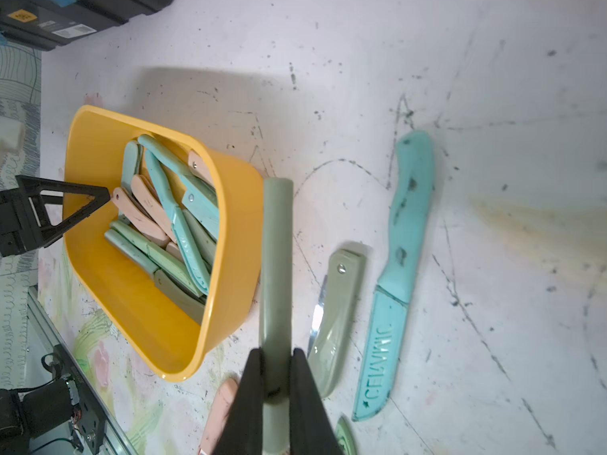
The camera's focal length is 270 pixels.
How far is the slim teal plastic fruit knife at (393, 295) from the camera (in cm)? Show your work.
Physical span ~ 15.8 cm
Edges: (374, 414), (420, 130)
Span in the image = sqrt((420 - 374)**2 + (414 - 130)**2) = 288 px
Depth = focal length * physical span / span in the image = 270 * 15.8 / 288 = 14.8 cm
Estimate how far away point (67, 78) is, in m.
0.44
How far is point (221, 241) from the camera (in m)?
0.15
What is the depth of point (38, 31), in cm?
37.5
